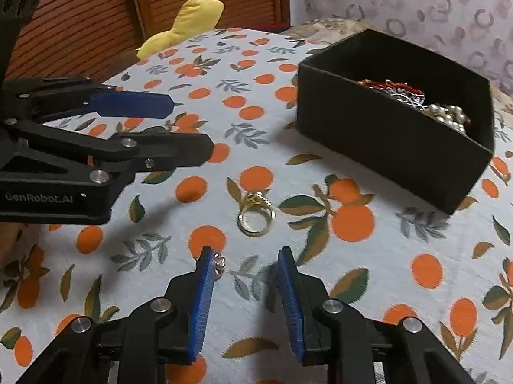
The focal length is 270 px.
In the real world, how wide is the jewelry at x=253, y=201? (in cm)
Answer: Probably around 2.1 cm.
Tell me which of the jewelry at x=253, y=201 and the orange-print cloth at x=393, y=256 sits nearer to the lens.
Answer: The nearer one is the orange-print cloth.
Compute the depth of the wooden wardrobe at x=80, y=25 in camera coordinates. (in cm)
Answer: Maybe 54.6 cm.
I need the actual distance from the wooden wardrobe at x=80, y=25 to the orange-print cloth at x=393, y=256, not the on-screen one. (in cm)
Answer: Estimated: 86.1 cm.
